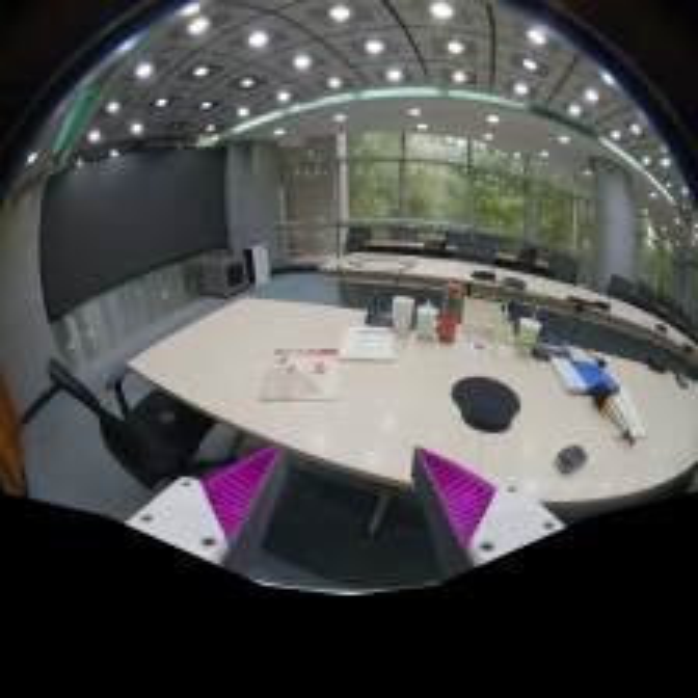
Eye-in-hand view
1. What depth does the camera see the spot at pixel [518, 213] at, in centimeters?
About 413.7 centimeters
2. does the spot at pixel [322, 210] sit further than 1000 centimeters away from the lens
No
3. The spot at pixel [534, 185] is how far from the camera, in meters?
About 3.704 meters
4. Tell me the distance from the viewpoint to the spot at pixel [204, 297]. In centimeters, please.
About 448.3 centimeters
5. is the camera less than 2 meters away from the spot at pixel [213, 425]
Yes
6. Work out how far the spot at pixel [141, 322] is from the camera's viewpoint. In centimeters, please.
About 338.2 centimeters
